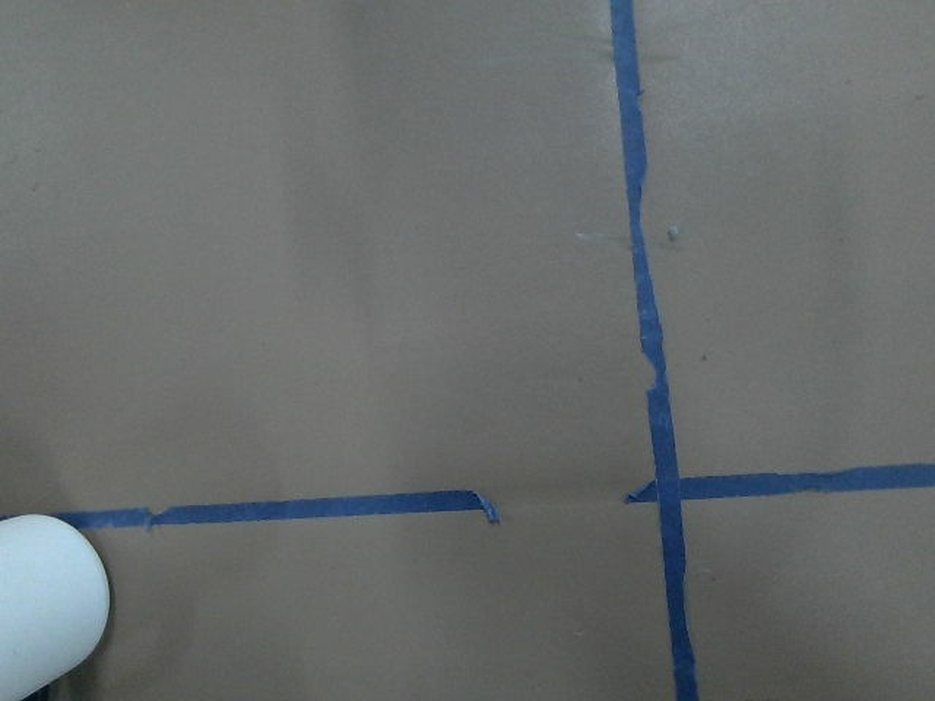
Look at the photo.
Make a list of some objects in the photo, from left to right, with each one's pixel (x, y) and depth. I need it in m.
white rounded object: [54, 593]; 0.336 m
blue tape: [441, 501]; 0.327 m
blue tape: [662, 433]; 0.304 m
blue tape: [907, 476]; 0.283 m

